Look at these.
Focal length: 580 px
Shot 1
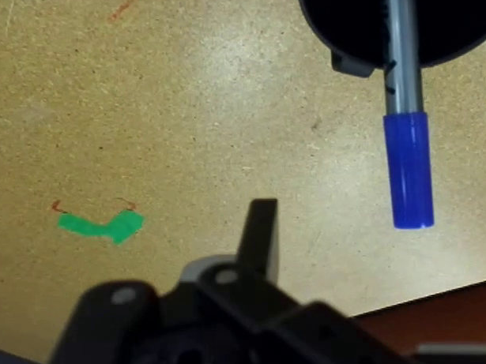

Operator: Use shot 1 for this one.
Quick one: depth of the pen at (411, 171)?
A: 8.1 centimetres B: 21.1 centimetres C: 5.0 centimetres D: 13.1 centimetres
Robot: B: 21.1 centimetres
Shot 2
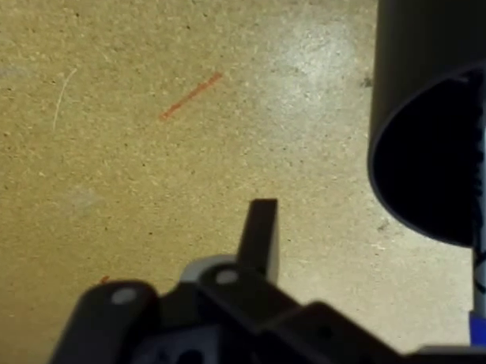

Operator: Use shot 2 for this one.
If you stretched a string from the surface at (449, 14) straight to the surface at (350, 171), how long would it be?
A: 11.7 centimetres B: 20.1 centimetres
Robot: B: 20.1 centimetres
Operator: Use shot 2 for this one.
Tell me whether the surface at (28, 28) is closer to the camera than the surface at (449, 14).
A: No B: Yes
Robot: A: No
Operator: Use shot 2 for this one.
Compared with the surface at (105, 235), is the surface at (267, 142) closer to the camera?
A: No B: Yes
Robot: B: Yes
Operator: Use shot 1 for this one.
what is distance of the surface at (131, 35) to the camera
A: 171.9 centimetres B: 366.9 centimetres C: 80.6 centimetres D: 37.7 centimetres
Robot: D: 37.7 centimetres
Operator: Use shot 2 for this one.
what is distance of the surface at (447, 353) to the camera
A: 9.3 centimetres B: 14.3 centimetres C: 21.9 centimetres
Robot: A: 9.3 centimetres
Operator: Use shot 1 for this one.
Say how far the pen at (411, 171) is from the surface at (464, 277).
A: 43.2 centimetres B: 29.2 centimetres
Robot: A: 43.2 centimetres
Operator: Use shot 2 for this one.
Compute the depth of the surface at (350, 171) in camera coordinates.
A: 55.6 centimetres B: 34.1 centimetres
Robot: B: 34.1 centimetres
